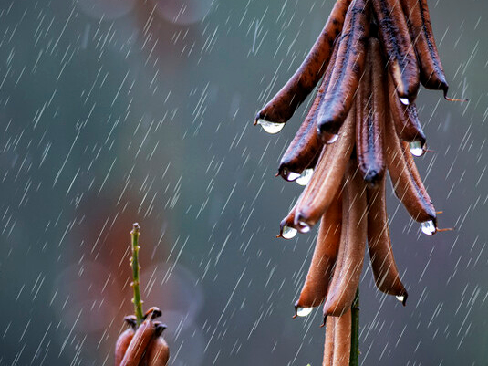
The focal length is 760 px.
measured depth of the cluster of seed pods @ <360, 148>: 5.9 inches
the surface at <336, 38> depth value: 6.5 inches
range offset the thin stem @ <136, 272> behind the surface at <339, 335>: 1.4 inches
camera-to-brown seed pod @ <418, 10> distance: 6.4 inches
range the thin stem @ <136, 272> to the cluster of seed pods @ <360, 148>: 2.7 inches
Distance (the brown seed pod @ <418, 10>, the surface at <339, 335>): 2.8 inches
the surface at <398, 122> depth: 6.1 inches
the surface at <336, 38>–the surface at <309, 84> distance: 0.5 inches
